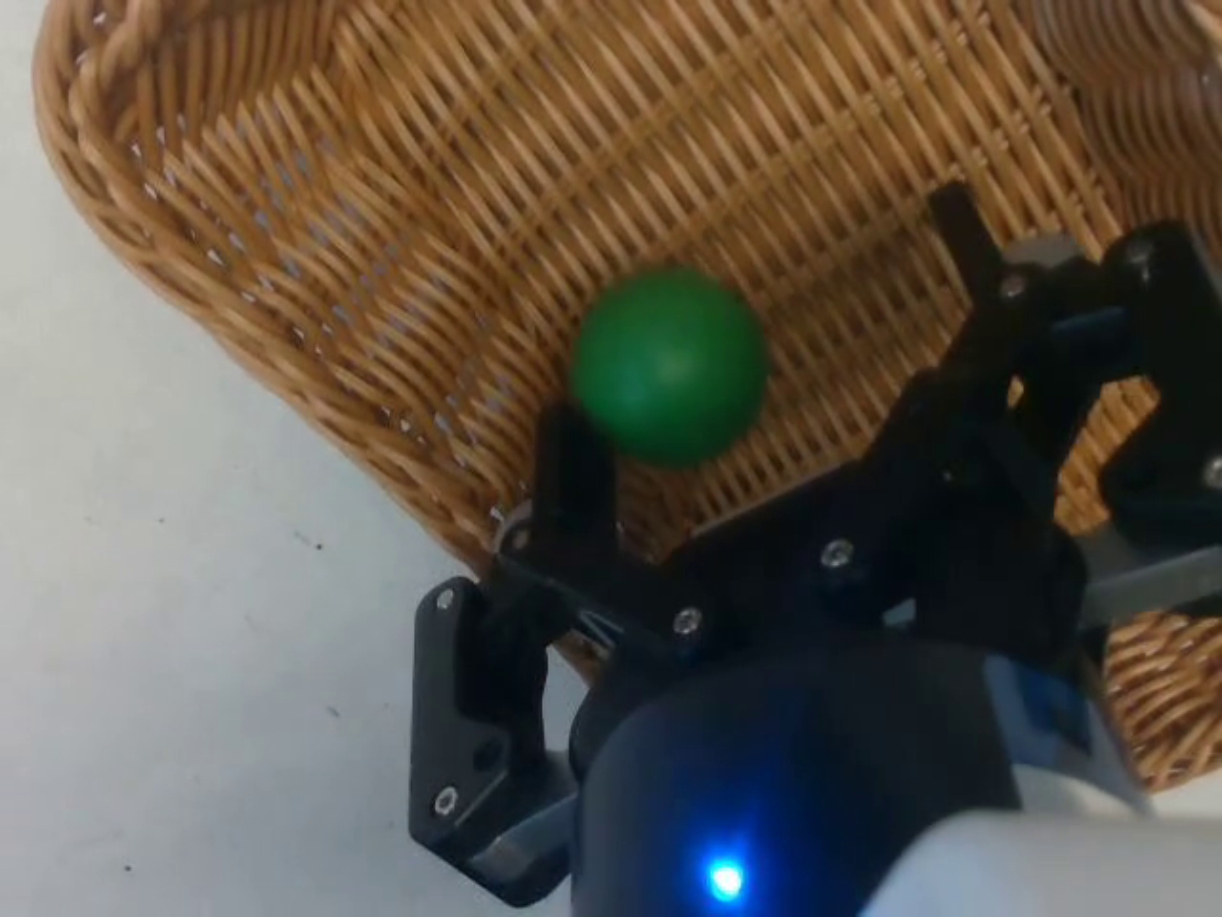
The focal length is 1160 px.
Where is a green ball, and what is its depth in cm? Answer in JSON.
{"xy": [673, 348], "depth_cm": 24.4}
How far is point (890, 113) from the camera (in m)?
0.255
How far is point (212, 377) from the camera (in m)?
0.304
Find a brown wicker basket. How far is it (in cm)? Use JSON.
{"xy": [388, 195], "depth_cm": 26.1}
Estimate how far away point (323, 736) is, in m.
0.382
